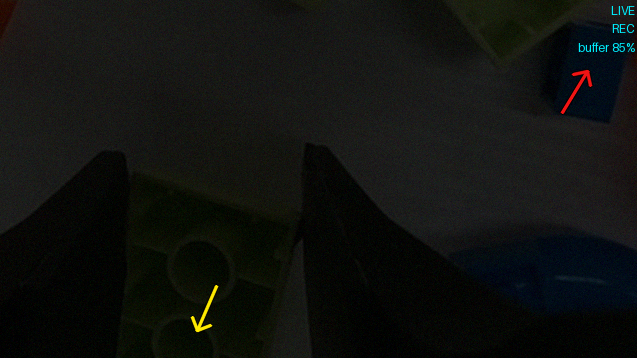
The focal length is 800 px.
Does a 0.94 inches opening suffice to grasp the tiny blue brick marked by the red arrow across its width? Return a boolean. True
